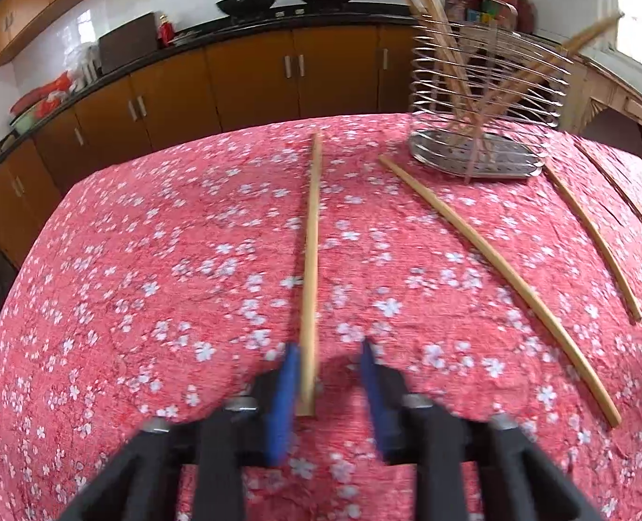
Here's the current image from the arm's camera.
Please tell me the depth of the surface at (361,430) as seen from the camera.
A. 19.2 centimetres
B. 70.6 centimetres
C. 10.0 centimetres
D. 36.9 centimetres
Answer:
C
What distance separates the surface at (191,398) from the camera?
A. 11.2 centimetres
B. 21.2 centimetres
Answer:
A
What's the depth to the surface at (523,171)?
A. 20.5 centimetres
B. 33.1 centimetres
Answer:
A
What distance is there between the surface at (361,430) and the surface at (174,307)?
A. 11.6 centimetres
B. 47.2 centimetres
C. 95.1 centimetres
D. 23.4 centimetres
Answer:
A
